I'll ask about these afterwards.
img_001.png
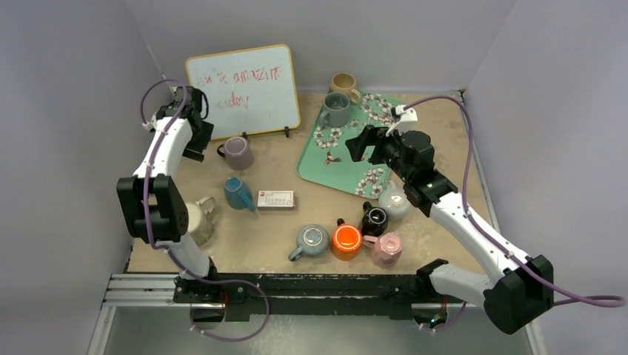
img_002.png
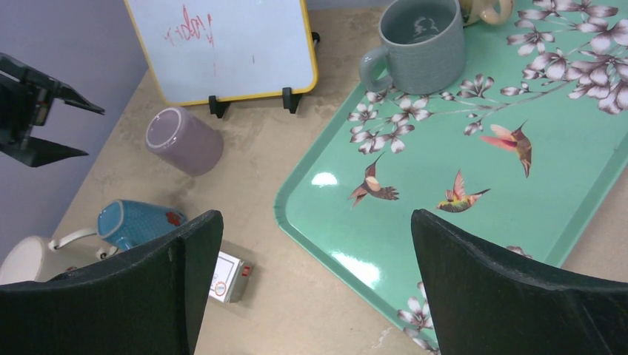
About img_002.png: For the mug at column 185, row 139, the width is 80 mm.
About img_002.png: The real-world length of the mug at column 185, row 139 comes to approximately 114 mm.
